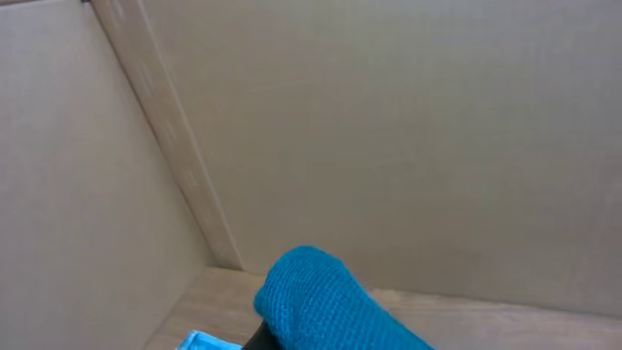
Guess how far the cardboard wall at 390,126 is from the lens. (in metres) approximately 0.48m
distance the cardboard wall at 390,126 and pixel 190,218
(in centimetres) approximately 53cm
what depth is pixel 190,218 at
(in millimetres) approximately 766mm
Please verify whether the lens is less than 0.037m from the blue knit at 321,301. no
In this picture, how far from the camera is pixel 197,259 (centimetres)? approximately 80cm
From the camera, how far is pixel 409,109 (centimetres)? approximately 46cm
